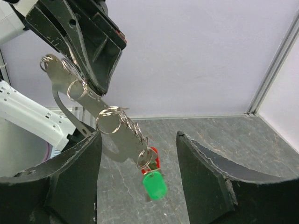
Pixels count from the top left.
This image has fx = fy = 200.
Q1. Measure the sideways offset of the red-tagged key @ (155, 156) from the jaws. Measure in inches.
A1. Right 0.6 inches.

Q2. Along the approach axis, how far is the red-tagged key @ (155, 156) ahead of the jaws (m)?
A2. 0.007 metres.

